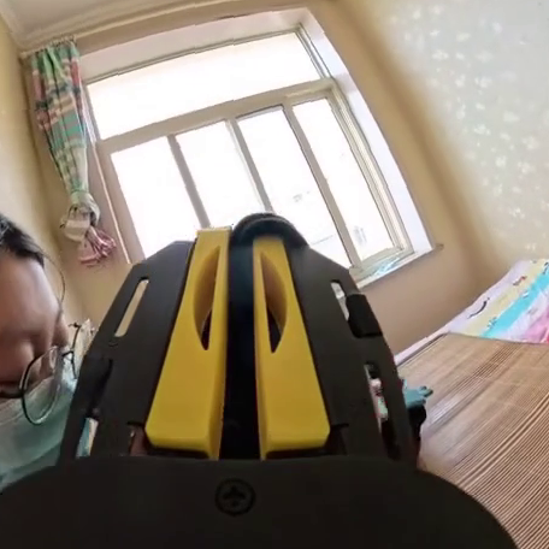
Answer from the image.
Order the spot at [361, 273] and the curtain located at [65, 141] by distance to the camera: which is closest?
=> the curtain located at [65, 141]
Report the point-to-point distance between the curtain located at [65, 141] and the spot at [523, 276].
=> around 2.77 meters
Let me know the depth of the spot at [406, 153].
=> around 2.25 meters
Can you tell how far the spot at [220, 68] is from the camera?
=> around 2.28 meters
